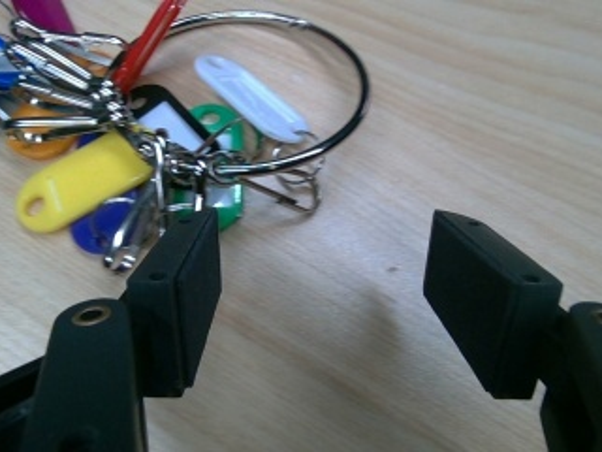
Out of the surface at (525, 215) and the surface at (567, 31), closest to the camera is the surface at (525, 215).
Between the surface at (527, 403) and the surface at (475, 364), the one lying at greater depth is the surface at (527, 403).
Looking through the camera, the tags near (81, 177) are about twelve centimetres away.
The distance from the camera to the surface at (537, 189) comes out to fourteen centimetres.
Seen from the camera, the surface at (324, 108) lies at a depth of fifteen centimetres.
